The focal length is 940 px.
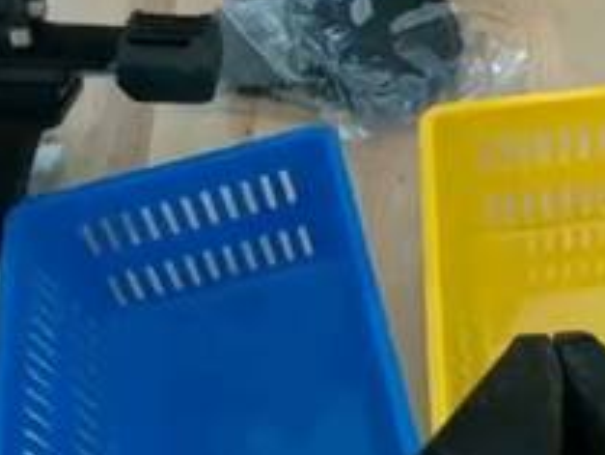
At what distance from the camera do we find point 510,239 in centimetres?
34.0

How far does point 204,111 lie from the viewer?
0.438 m

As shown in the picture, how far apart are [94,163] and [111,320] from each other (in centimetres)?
9.5

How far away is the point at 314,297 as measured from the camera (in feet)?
1.149

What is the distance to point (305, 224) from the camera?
13.73 inches

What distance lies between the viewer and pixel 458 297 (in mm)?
299

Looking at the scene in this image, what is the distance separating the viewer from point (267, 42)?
1.400ft

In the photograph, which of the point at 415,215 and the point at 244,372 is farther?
the point at 415,215

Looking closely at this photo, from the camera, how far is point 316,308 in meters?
0.347

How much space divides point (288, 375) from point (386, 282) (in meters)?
0.052

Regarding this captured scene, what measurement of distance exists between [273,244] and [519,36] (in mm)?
162

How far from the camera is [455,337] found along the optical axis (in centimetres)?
27.9

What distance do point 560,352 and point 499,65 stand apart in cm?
33.1

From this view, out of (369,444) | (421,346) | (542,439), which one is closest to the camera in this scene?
(542,439)

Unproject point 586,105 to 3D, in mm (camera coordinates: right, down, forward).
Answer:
(96, -41, 308)

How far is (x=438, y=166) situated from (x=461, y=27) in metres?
0.138

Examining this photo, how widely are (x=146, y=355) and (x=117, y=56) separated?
107 millimetres

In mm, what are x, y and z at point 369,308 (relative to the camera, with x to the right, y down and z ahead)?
(20, 23, 272)

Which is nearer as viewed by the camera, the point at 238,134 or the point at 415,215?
the point at 415,215

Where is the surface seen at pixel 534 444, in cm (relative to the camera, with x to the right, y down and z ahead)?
(1.9, 1.8, 7.4)

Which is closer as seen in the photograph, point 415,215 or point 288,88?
point 415,215

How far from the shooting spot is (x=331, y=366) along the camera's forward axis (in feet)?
1.083

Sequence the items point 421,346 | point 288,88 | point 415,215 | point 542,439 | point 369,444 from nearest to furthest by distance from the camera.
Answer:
1. point 542,439
2. point 369,444
3. point 421,346
4. point 415,215
5. point 288,88
